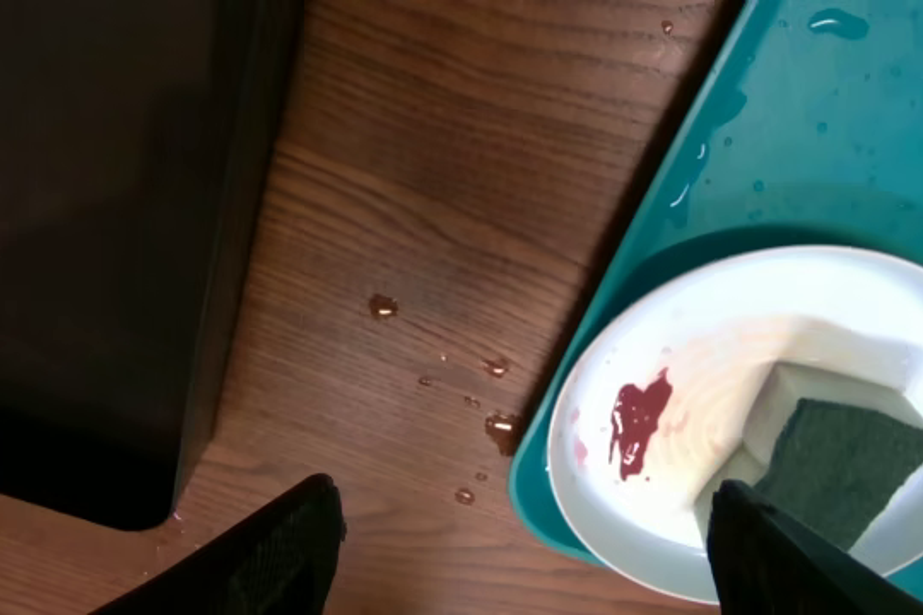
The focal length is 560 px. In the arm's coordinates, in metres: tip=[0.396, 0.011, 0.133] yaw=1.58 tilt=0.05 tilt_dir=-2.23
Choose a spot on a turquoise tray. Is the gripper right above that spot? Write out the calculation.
Turquoise tray: at (874, 137)
Where the gripper would land: (538, 250)
Offset right in the picture ~ 0.118 m
Offset up in the picture ~ 0.047 m
Picture right, in the arm's axes = (cos(yaw), sin(yaw)) = (cos(1.58), sin(1.58)) = (-0.009, 1.000)
Picture up, in the arm's axes = (-sin(yaw), cos(yaw)) = (-1.000, -0.009)
Move = offset right * picture right + offset up * picture up = 0.118 * (-0.009, 1.000) + 0.047 * (-1.000, -0.009) = (-0.048, 0.118) m
Goal = tip + move = (0.396, 0.011) + (-0.048, 0.118) = (0.348, 0.129) m
Distance to move = sqrt((-0.048)**2 + 0.118**2) = 0.127 m
Lined up (within 0.02 m)? 0.127 >= 0.02, so no
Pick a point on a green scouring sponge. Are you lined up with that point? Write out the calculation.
Green scouring sponge: at (848, 451)
Where the gripper would land: (538, 250)
Offset right in the picture ~ 0.121 m
Offset up in the picture ~ -0.066 m
Picture right, in the arm's axes = (cos(yaw), sin(yaw)) = (cos(1.58), sin(1.58)) = (-0.009, 1.000)
Picture up, in the arm's axes = (-sin(yaw), cos(yaw)) = (-1.000, -0.009)
Move = offset right * picture right + offset up * picture up = 0.121 * (-0.009, 1.000) + (-0.066) * (-1.000, -0.009) = (0.065, 0.122) m
Goal = tip + move = (0.396, 0.011) + (0.065, 0.122) = (0.461, 0.133) m
Distance to move = sqrt(0.065**2 + 0.122**2) = 0.138 m
Lined up (within 0.02 m)? 0.138 >= 0.02, so no
